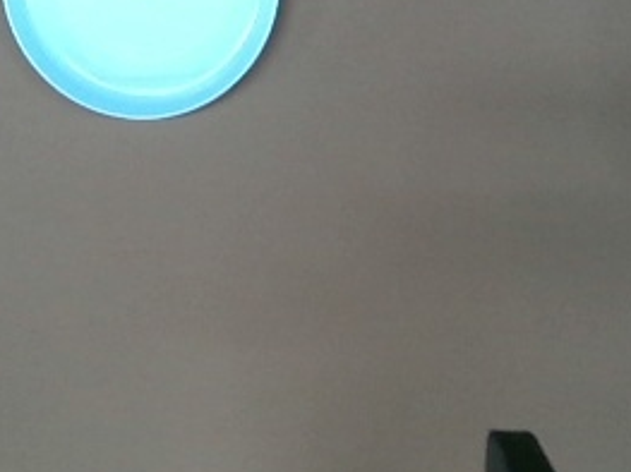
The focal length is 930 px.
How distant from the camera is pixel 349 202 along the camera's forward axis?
649 millimetres

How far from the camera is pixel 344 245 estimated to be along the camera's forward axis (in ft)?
2.158

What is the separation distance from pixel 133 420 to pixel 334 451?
14.9 centimetres

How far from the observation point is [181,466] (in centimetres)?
70.6

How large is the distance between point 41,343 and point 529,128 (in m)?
0.378

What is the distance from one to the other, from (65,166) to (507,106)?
1.007ft

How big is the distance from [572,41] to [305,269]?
0.783 feet

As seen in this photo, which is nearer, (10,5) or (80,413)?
(10,5)

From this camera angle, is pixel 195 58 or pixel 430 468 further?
pixel 430 468

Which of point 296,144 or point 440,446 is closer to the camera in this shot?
point 296,144

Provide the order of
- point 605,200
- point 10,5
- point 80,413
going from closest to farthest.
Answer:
point 10,5 < point 605,200 < point 80,413

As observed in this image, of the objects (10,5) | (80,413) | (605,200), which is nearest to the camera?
(10,5)

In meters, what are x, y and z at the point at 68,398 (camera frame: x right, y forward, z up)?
(-0.182, 0.692, -0.119)

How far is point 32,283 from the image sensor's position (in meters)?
0.667

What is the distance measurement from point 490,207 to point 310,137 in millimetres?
133

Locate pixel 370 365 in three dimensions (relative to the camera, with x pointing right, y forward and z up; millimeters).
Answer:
(39, 683, -91)

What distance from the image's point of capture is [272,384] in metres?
0.687

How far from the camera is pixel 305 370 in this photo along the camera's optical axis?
684mm

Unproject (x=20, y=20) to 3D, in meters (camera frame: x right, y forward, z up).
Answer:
(-0.197, 0.601, 0.144)

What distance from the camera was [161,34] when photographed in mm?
611

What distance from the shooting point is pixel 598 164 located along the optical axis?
641mm

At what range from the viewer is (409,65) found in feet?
2.042

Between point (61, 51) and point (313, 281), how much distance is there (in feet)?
0.776
